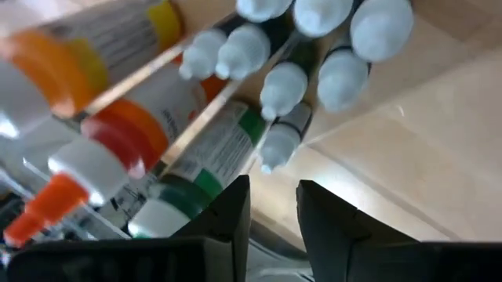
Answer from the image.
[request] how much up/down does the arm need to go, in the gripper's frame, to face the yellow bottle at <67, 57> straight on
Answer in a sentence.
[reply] In tool coordinates, the vertical delta from the gripper's pointing axis to the yellow bottle at <67, 57> is 5.3 centimetres up.
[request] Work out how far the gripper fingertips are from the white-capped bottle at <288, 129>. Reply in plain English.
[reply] Distance from the fingertips to the white-capped bottle at <288, 129>: 3.4 centimetres.
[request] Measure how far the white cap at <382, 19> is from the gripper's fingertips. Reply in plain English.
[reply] Distance from the fingertips to the white cap at <382, 19>: 7.2 centimetres.
